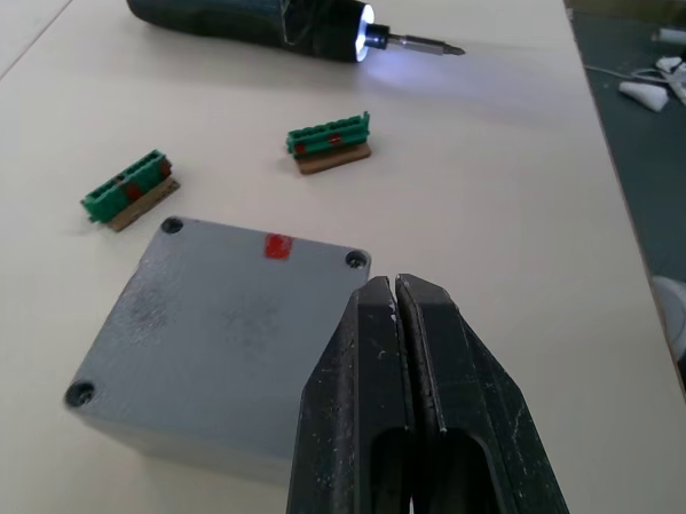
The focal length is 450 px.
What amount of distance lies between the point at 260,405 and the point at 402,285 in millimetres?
57

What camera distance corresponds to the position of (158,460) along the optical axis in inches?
5.78

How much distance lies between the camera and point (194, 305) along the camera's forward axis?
5.04 inches

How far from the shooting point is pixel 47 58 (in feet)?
0.89

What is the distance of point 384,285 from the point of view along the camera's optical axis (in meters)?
0.08

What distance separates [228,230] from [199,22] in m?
0.20

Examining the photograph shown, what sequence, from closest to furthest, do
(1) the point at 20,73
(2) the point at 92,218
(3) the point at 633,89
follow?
(2) the point at 92,218 → (1) the point at 20,73 → (3) the point at 633,89

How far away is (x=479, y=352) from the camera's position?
6.6 centimetres

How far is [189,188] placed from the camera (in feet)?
0.73

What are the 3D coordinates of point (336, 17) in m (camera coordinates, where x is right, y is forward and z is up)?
(-0.004, 0.256, 0.138)

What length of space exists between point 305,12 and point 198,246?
0.17m

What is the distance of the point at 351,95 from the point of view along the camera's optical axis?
10.43 inches

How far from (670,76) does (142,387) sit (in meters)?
1.64

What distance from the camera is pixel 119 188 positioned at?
0.20 m

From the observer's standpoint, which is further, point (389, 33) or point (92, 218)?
point (389, 33)

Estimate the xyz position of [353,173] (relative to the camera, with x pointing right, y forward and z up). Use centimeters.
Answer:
(0.5, 23.3, 4.3)

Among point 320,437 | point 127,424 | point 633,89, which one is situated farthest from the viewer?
point 633,89

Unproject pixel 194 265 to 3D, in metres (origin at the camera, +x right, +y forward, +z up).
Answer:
(-0.045, 0.136, -0.002)

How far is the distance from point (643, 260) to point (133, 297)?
0.698 feet

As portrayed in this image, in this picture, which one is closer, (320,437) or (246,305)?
(320,437)

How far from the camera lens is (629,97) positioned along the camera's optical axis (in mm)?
1277

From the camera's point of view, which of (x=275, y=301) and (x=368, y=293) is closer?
(x=368, y=293)

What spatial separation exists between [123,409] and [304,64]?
23.2 cm
